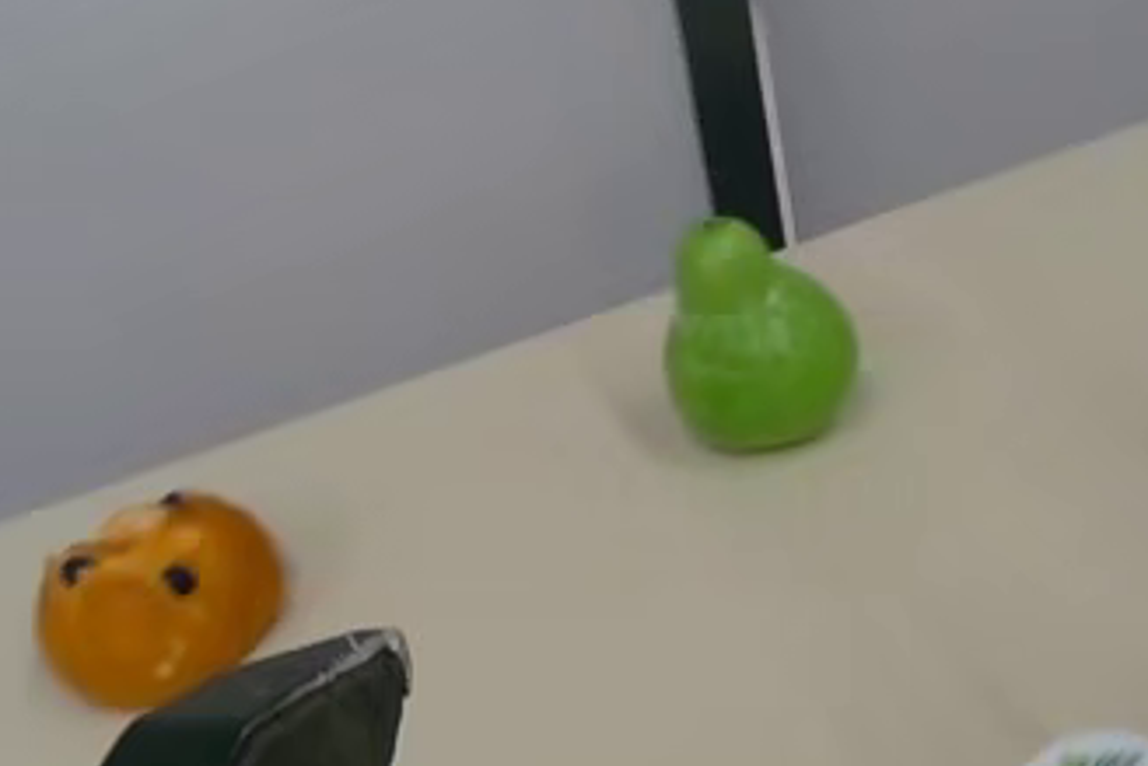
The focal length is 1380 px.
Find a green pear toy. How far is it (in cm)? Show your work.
Location: (764, 355)
Edge pixels: (761, 236), (761, 449)
Span in pixels = 449 - 236 = 213 px
Actual span ~ 8.0 cm
Depth = focal length * actual span / span in pixels = 1380 * 8.0 / 213 = 51.8 cm
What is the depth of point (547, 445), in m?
0.568
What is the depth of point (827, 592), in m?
0.469
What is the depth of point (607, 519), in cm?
52.2
